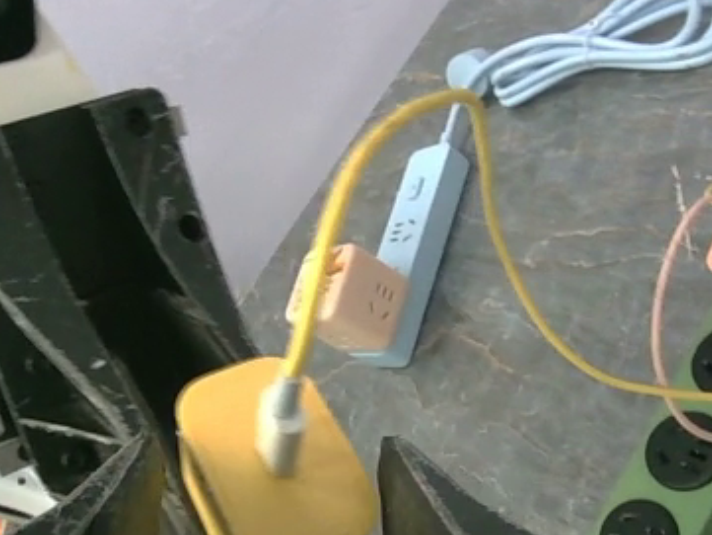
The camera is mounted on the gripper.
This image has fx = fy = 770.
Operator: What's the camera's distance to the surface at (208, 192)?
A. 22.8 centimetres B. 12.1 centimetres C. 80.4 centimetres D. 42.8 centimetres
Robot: C.
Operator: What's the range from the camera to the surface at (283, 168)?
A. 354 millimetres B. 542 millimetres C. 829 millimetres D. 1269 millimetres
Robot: C.
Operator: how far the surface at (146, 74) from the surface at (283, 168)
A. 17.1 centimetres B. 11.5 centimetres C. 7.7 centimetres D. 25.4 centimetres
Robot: A.
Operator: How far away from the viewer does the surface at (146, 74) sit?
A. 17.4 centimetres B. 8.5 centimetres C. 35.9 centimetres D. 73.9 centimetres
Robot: D.
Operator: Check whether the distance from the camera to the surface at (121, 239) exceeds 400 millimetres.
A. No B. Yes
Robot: A.
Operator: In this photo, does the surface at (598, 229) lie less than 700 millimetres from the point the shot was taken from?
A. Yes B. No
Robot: A.
